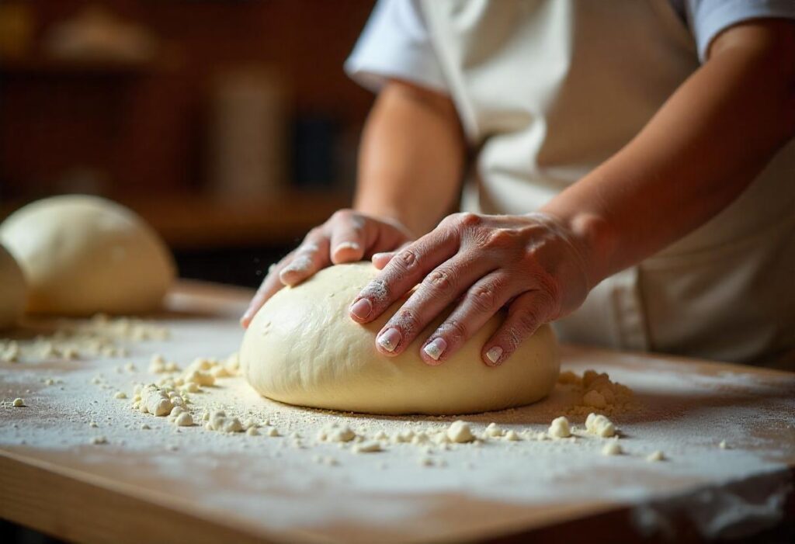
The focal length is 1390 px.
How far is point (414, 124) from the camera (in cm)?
146.3
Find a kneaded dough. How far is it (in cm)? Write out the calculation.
Pixel: (366, 377)
Opposite edges: (244, 337), (553, 384)
Size in the image = sqrt((553 - 244)^2 + (384 - 337)^2) = 313 px
Physical size ≈ 24.0 cm
Distance = focal length * physical size / size in the image = 1390 * 24.0 / 313 = 106.6 cm
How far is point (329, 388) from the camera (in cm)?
106.1
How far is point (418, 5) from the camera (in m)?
1.463
